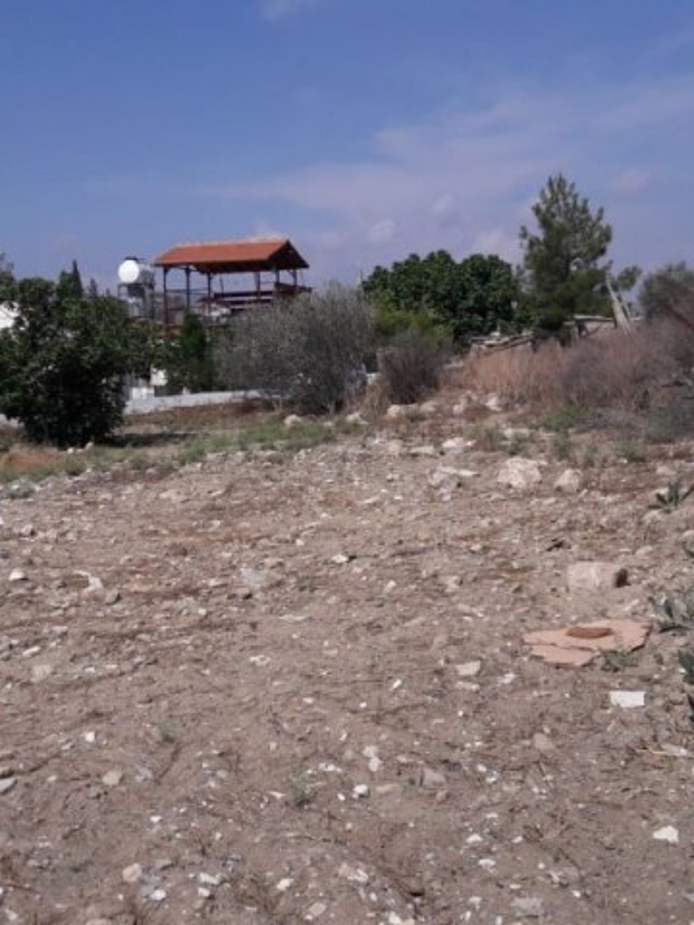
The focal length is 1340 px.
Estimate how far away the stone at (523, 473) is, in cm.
1063.3
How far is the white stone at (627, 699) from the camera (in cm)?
539.8
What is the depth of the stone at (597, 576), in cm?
693.0
